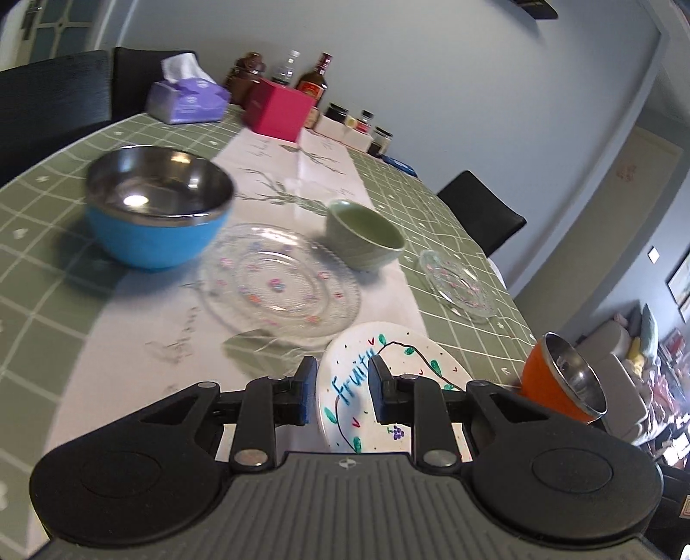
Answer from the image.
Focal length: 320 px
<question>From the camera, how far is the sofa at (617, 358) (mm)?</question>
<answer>1872 mm, roughly.</answer>
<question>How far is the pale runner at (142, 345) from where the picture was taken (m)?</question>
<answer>The pale runner at (142, 345) sits about 0.177 m away.</answer>
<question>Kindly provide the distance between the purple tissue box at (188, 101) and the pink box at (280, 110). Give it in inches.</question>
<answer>About 8.9 in apart.</answer>
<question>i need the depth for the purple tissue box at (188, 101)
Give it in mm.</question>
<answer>Close to 481 mm.</answer>
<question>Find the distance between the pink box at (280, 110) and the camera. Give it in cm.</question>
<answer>Roughly 64.1 cm.</answer>
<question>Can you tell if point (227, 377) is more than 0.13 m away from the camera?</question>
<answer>Yes.</answer>
